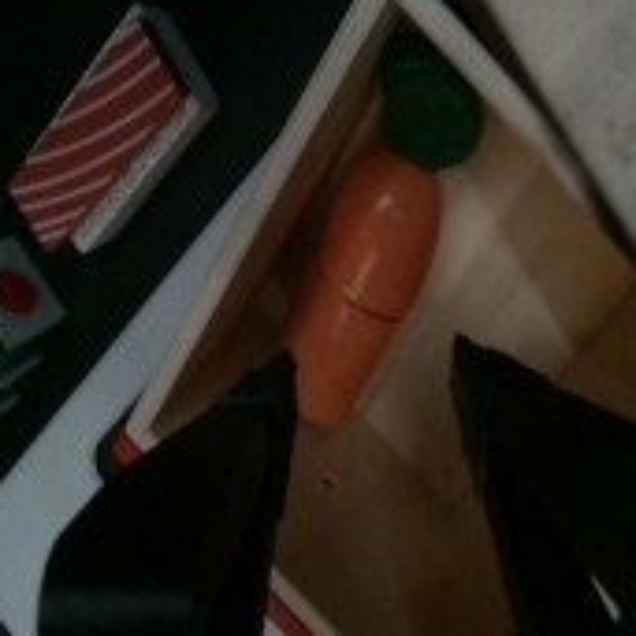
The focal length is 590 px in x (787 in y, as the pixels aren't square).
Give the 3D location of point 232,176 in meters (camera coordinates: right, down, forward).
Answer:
(-0.035, -0.044, 0.241)

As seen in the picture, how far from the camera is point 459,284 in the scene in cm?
22.1

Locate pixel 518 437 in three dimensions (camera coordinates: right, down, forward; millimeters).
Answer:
(36, 16, 103)

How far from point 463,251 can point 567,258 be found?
0.037m

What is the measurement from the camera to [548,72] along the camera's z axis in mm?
109

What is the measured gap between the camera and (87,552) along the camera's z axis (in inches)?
2.96

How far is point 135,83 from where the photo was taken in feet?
0.692

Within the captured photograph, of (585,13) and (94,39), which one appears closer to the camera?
(585,13)

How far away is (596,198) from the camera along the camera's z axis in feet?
0.384

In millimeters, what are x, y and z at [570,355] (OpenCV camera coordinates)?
(95, 10, 214)

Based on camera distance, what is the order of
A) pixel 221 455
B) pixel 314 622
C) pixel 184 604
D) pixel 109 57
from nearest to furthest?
pixel 184 604, pixel 221 455, pixel 314 622, pixel 109 57

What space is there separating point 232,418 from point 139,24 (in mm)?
142

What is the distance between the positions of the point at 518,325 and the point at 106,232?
16.9 cm

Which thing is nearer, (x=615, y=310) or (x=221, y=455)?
(x=221, y=455)

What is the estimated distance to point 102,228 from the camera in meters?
0.238

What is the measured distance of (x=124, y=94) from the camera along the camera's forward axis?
213 millimetres

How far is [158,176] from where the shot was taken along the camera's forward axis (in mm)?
244

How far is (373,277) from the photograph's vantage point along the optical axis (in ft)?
0.602

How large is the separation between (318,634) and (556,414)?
3.49 inches

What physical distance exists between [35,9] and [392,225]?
177mm

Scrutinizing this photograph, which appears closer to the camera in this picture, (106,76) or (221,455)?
(221,455)

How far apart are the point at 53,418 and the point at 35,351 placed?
0.098 feet

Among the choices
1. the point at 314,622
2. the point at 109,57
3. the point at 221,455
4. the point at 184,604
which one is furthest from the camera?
the point at 109,57
